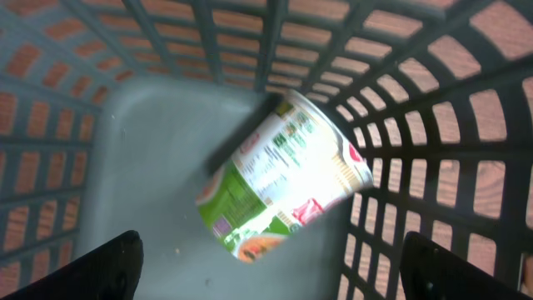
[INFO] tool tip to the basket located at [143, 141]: 19.6 cm
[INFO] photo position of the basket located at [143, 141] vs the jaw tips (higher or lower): higher
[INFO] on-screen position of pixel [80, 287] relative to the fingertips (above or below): below
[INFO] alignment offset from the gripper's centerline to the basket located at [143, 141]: left 11.4 cm; down 2.9 cm
